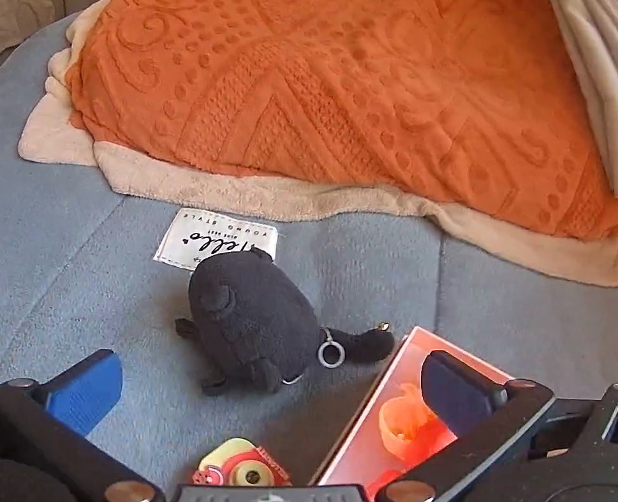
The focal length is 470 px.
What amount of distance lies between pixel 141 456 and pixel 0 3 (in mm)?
953

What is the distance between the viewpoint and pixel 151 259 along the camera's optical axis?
34.0 cm

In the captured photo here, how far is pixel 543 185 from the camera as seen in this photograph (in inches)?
14.93

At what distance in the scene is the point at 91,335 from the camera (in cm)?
28.9

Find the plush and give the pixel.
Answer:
(252, 327)

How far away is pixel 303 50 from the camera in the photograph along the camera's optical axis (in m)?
0.41

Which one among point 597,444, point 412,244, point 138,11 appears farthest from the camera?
point 138,11

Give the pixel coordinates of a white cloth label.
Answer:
(218, 245)

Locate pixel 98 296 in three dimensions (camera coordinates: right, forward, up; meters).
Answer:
(-0.147, 0.310, -0.032)

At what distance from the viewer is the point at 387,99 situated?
39.0cm

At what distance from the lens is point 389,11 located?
452 millimetres

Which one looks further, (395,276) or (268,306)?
(395,276)

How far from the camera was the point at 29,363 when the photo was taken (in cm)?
26.4

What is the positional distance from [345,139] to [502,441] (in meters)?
0.34

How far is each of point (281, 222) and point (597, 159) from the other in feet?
0.98

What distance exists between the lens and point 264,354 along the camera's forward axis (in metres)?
0.25

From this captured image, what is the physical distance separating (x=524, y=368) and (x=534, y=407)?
0.886 feet

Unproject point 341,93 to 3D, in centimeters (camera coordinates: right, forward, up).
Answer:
(2.9, 38.9, 13.3)

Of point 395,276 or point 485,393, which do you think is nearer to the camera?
point 485,393
